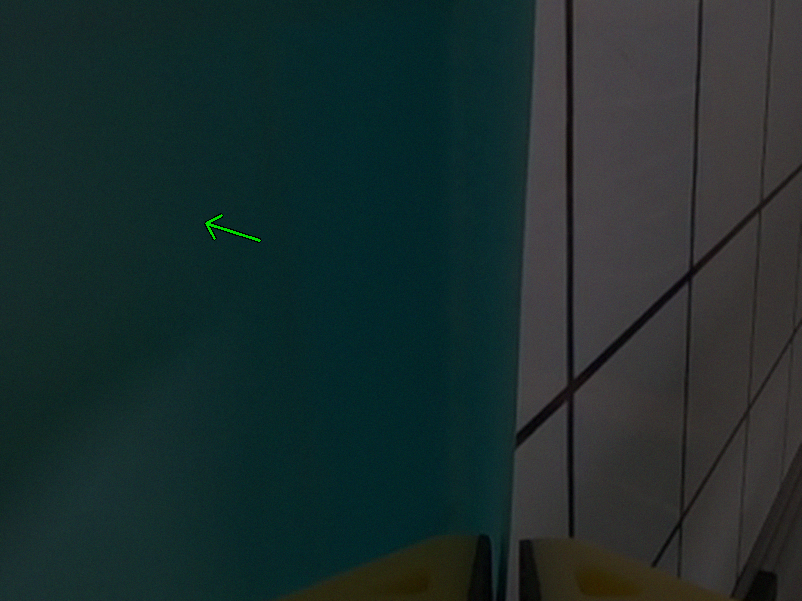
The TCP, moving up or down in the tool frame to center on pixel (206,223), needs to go 2.3 cm up.
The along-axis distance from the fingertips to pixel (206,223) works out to 3.8 cm.
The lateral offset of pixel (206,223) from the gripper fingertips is 3.9 cm left.
